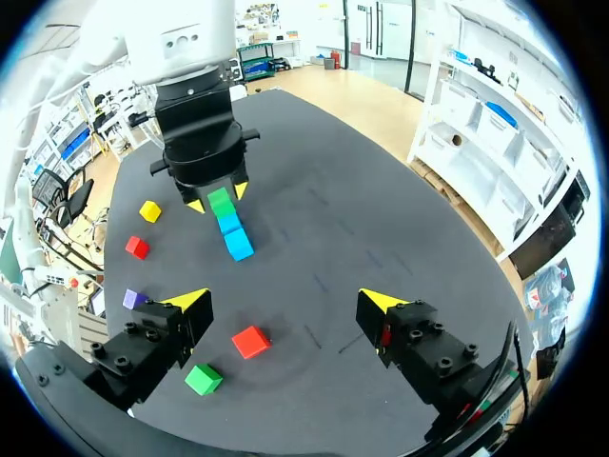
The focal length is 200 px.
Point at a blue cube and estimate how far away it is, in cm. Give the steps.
Position in the image: (238, 243)
Edge pixels: (232, 232), (244, 257)
Apparent size = √((244 − 232)² + (257 − 232)²) = 28 px
Actual size ≈ 3.8 cm
Distance = focal length × actual size ÷ apparent size = 200 × 3.8 ÷ 28 = 27.1 cm
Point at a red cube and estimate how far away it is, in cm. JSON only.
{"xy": [250, 342], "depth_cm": 19.0}
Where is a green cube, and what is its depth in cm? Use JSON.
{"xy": [204, 380], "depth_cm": 16.0}
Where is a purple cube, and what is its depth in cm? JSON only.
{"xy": [134, 299], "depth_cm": 21.8}
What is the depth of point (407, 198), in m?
0.323
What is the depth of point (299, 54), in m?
3.341
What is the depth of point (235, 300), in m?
0.249
